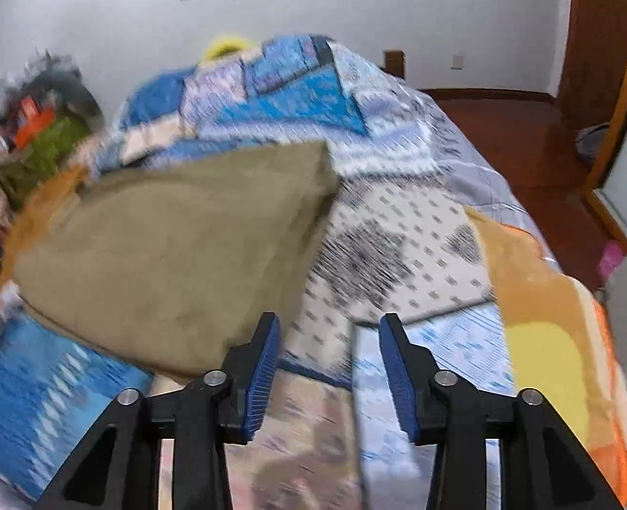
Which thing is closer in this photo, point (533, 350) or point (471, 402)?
point (471, 402)

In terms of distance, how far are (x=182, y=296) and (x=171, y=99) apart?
699 millimetres

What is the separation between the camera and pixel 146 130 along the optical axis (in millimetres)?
634

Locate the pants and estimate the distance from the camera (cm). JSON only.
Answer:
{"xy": [168, 245], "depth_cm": 23.3}

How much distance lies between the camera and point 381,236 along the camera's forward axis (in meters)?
0.311

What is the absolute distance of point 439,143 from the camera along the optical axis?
1.390 feet

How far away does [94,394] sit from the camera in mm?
132

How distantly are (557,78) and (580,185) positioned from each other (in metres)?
1.036

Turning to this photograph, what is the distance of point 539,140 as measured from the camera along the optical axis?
48.84 inches

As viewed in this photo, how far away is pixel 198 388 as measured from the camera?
2.88 inches

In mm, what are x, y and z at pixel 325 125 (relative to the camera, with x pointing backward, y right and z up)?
(-439, 18, 204)

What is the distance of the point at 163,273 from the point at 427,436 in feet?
0.696

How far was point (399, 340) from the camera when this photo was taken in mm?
94

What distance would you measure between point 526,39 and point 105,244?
7.452ft

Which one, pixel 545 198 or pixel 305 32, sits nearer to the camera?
pixel 545 198

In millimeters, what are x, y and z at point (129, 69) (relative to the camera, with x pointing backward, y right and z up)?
(-1153, -1021, 997)

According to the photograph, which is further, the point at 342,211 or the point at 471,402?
the point at 342,211

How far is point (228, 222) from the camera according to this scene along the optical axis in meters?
0.273
